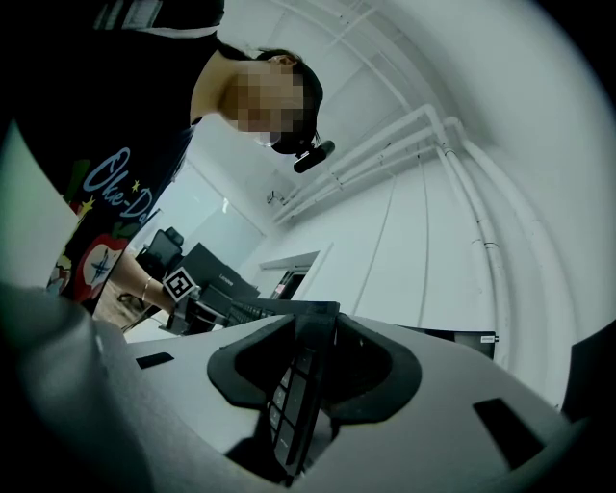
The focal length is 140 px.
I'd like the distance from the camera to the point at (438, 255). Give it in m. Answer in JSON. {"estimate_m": 0.5}
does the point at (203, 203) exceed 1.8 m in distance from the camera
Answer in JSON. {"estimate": true}
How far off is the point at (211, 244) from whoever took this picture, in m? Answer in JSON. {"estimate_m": 2.6}
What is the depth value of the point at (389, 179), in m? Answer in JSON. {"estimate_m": 1.5}
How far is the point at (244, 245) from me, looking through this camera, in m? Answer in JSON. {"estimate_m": 3.0}
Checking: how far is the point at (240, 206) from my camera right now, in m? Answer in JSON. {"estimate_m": 3.1}
